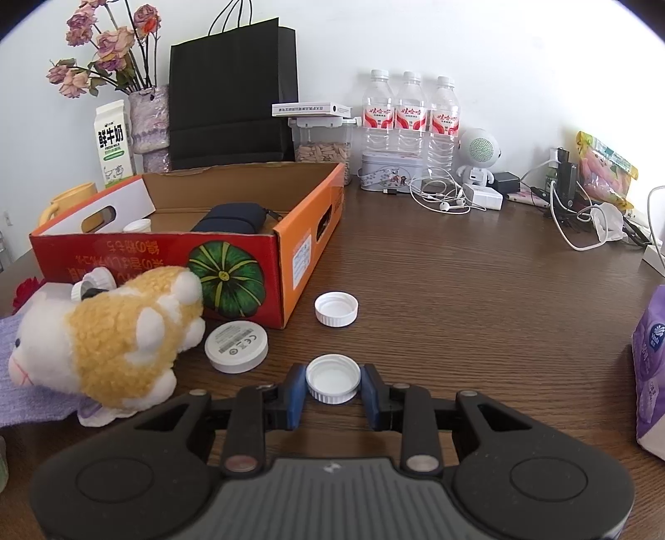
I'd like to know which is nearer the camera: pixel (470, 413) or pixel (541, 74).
That's pixel (470, 413).
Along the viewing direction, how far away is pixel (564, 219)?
Depth: 17.4 inches.
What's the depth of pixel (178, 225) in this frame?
Depth: 14.9 inches.
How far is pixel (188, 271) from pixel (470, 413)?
It comes to 6.6 inches.
